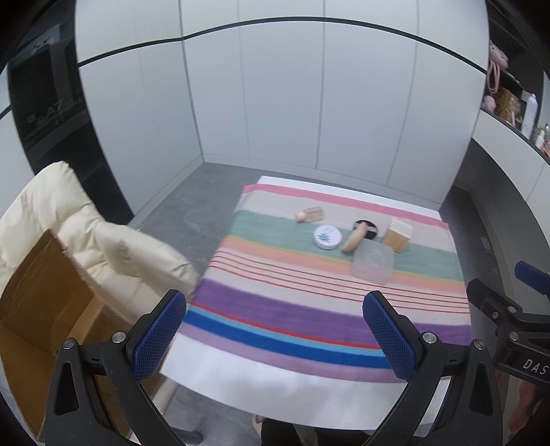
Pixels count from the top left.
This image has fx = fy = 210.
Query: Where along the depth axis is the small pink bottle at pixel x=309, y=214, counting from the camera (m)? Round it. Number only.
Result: 0.45
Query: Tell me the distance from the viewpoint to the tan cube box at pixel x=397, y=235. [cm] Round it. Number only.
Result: 36
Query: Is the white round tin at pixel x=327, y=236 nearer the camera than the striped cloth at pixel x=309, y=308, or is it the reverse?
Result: striped cloth
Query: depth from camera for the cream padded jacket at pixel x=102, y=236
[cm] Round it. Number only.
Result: 37
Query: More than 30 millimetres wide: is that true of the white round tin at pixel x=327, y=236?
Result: Yes.
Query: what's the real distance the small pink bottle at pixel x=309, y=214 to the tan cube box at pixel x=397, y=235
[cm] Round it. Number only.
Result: 19
